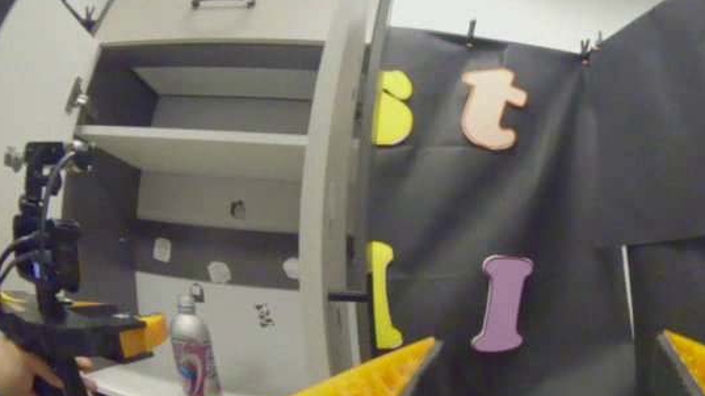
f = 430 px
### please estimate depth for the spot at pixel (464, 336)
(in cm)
Roughly 103.3 cm from the viewpoint.

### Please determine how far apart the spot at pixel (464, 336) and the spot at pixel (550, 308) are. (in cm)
Roughly 25.9 cm in a straight line.

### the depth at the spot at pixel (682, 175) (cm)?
Looks like 67.6 cm.

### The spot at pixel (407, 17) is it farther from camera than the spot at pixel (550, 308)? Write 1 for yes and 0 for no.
1

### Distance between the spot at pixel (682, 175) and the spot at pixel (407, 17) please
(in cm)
roughly 104.4 cm

